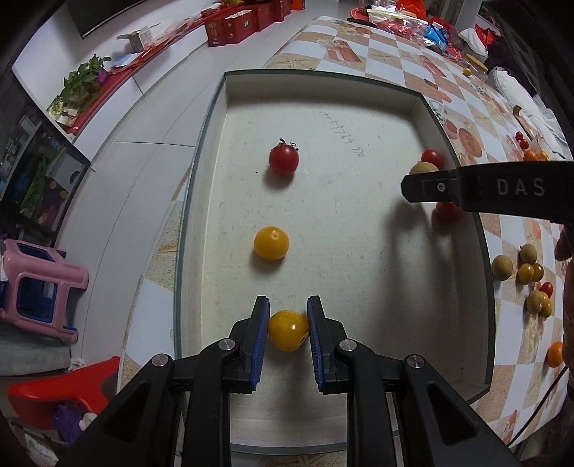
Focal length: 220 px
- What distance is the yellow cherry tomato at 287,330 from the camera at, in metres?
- ~0.109 metres
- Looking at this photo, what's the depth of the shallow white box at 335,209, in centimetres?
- ~15.4 centimetres
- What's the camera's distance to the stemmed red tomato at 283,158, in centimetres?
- ~14.4 centimetres
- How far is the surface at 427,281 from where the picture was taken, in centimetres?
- ~14.2 centimetres
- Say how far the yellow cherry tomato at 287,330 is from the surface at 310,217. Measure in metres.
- ~0.078 metres
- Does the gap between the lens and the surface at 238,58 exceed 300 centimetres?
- No
